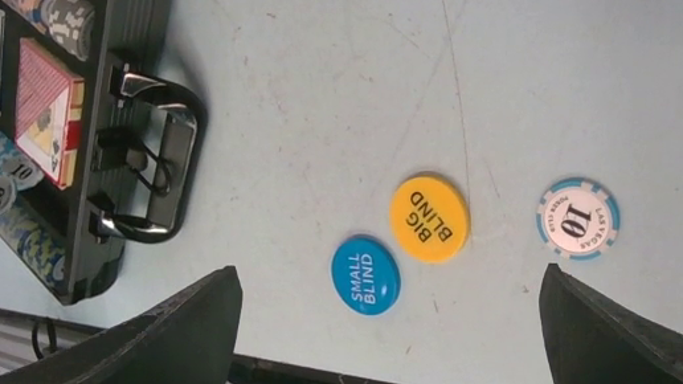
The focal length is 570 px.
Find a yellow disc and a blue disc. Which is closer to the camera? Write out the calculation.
Yellow disc: pixel (429, 220), depth ≈ 32.3 cm
Blue disc: pixel (363, 266), depth ≈ 35.7 cm
Depths: 32.3 < 35.7
Answer: yellow disc
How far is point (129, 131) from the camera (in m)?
0.421
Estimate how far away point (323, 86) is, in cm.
34.9
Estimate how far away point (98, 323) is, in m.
0.571
